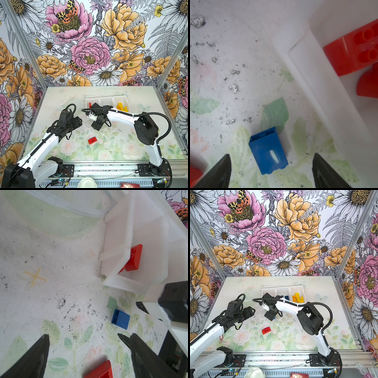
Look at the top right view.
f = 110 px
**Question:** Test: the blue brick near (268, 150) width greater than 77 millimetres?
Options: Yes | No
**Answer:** No

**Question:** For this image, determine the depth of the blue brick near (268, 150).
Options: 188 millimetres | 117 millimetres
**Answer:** 117 millimetres

